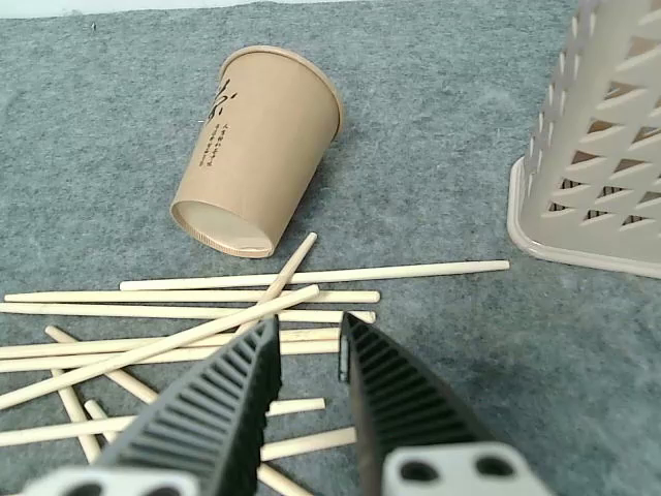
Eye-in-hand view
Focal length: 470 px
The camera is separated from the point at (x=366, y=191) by 25.0 centimetres.
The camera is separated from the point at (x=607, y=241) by 20.0 centimetres.
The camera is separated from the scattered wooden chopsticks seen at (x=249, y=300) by 21.8 centimetres.
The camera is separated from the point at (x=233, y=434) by 8.2 centimetres.
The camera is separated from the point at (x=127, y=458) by 7.7 centimetres.
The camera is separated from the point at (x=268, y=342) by 11.1 centimetres.
